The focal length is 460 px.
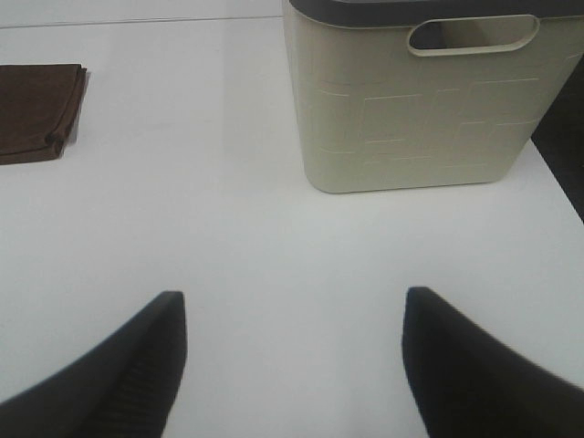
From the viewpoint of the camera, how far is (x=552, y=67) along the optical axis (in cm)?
34.7

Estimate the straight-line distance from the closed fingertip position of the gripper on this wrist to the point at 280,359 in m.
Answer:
0.251

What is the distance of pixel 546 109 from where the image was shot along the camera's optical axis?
1.279 ft

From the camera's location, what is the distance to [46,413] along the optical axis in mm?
66

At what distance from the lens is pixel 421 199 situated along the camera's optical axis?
0.453m

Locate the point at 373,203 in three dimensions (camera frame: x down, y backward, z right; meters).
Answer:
(0.000, -0.451, 0.081)

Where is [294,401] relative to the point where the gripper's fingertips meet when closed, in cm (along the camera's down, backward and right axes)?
(11.3, -21.5, 0.1)

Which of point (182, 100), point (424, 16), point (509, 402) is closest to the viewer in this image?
point (509, 402)

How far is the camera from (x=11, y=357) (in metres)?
0.357

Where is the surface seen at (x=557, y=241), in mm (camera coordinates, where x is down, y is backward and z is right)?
(35, -423, 243)

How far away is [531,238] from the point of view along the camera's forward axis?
42.5cm

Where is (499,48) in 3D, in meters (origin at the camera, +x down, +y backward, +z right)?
(-0.110, -0.329, 0.148)

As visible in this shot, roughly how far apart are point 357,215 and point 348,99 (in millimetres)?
126

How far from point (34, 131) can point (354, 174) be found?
0.349 metres

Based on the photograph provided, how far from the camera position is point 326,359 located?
1.163ft

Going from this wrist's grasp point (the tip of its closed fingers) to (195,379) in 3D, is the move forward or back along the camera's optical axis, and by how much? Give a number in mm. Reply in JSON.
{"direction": "forward", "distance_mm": 225}

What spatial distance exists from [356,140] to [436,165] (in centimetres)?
8.9

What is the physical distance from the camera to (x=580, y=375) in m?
0.347

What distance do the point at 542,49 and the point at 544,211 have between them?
175 mm

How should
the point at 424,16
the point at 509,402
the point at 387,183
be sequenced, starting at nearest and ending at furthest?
the point at 509,402, the point at 424,16, the point at 387,183

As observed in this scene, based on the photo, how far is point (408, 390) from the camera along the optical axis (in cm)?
34.0

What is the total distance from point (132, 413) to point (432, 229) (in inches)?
15.11

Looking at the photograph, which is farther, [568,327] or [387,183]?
[387,183]

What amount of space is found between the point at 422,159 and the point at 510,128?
7.6 cm

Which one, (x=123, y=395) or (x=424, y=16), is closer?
(x=123, y=395)

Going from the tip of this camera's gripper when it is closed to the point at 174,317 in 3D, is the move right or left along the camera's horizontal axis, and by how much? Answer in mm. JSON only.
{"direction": "left", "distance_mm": 27}

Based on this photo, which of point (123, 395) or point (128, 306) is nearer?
point (123, 395)
